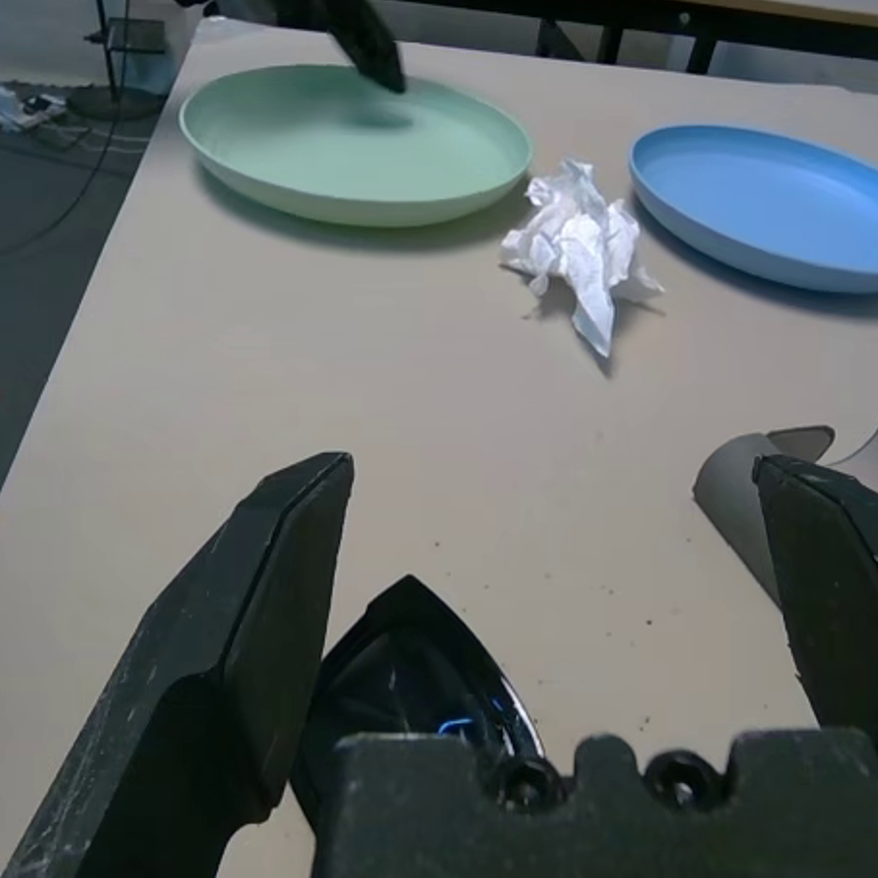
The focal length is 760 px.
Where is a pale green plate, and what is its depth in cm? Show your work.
Location: (312, 142)
Opposite edges: (179, 118), (521, 175)
Size in the image = √((521 - 179)² + (175 - 118)²) = 347 px
True size ≈ 18.1 cm
Distance from the camera = focal length · true size / size in the image = 760 · 18.1 / 347 = 39.6 cm
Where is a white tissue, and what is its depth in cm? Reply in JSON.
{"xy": [579, 238], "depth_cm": 33.7}
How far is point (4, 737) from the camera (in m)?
0.166
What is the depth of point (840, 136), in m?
0.608
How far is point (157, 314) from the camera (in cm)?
28.9
